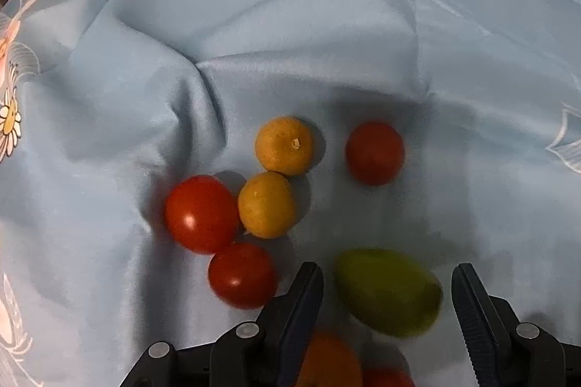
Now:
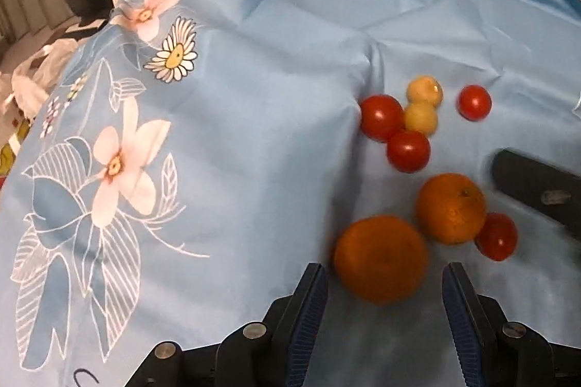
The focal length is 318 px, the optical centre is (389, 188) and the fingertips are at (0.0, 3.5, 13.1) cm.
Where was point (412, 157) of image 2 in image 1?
[246, 291]
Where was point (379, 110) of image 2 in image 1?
[190, 212]
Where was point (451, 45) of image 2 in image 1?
[342, 50]
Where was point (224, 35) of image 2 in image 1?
[34, 90]
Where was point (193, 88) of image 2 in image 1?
[17, 171]
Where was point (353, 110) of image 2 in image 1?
[140, 229]
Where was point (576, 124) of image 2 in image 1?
[550, 164]
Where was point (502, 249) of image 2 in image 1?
out of view
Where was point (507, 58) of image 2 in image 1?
[446, 56]
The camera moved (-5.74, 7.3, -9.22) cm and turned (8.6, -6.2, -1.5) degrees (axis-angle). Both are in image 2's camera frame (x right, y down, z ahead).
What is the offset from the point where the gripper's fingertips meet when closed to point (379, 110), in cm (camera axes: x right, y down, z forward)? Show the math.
In image 1: (190, 212)
Lens distortion: too large to triangulate
Estimated depth ≈ 19.7 cm
Right of the camera = (x - centre x) * depth / focal length = (379 - 389) * 19.7 / 318 = -0.6 cm
Down from the camera = (y - centre y) * depth / focal length = (110 - 188) * 19.7 / 318 = -4.8 cm
Offset = (right, down, depth) - fingertips = (-0.6, -4.8, 19.7) - (0.0, 3.5, 13.1) = (-0.6, -8.3, 6.6) cm
Would the fingertips close on that exact spot? no
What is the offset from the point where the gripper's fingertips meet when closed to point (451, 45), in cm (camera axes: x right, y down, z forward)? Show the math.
In image 1: (342, 50)
Lens distortion: too large to triangulate
Estimated depth ≈ 23.9 cm
Right of the camera ≈ 5.1 cm
Down from the camera ≈ -11.7 cm
Offset = (right, down, depth) - fingertips = (5.1, -11.7, 23.9) - (0.0, 3.5, 13.1) = (5.1, -15.2, 10.8) cm
Would the fingertips close on that exact spot? no
